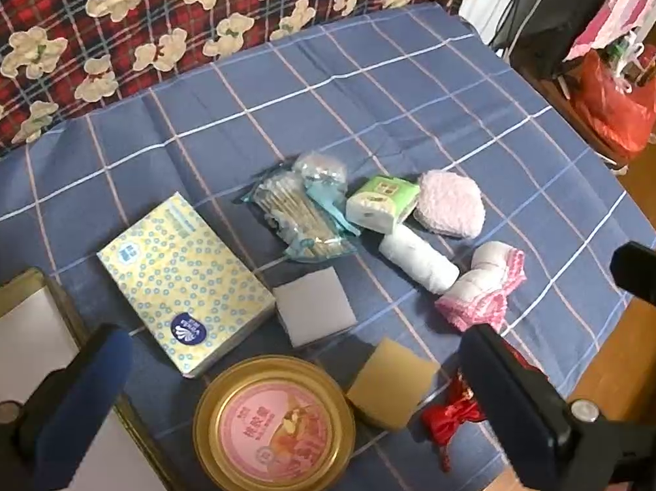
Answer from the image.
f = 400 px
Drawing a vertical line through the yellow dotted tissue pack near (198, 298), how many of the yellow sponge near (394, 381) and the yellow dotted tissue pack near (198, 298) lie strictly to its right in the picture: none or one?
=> One.
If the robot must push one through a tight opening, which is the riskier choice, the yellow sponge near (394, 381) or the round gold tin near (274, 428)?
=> The round gold tin.
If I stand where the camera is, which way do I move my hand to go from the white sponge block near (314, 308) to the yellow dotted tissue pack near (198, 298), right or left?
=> Left.
